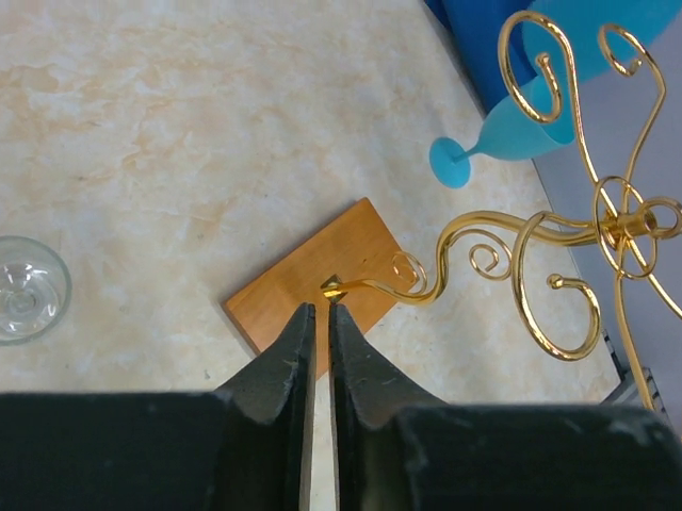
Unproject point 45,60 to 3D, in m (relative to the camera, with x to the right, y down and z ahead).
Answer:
(-0.273, -0.181, 0.409)

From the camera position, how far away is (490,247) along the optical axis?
2.141 ft

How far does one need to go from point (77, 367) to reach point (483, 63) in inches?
25.36

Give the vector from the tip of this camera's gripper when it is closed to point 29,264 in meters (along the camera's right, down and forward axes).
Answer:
(-0.249, -0.012, 0.213)

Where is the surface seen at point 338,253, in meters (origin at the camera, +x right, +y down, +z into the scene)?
(-0.004, -0.002, 0.509)

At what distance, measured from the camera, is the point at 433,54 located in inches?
26.82

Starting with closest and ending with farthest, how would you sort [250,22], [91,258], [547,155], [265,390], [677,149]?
1. [265,390]
2. [91,258]
3. [250,22]
4. [677,149]
5. [547,155]

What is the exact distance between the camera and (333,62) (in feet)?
1.910

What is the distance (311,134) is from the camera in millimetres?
545

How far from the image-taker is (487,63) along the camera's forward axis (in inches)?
26.56

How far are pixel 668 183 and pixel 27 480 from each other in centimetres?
84.7

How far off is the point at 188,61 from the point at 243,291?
0.833 feet

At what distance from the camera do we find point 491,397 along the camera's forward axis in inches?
24.11

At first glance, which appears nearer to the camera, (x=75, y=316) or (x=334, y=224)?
(x=75, y=316)

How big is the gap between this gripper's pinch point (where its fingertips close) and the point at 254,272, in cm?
33.8

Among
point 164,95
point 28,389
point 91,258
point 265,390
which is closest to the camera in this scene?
point 265,390

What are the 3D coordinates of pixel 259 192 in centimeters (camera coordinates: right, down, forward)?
(-8.9, -6.9, 49.6)

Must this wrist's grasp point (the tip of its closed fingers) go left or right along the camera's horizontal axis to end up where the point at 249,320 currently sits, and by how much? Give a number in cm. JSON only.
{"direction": "left", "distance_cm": 8.3}

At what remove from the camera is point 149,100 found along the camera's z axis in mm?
453

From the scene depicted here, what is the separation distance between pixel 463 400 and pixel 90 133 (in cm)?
51.7

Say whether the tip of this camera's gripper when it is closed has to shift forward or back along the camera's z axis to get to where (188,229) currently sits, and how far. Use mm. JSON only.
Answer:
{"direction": "forward", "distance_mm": 300}

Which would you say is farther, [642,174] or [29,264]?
[642,174]

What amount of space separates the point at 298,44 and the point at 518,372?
0.523m

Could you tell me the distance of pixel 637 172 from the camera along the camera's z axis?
0.725 metres

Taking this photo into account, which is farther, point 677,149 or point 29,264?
point 677,149

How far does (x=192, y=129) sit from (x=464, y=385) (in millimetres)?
447

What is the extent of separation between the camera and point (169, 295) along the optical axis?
1.406 ft
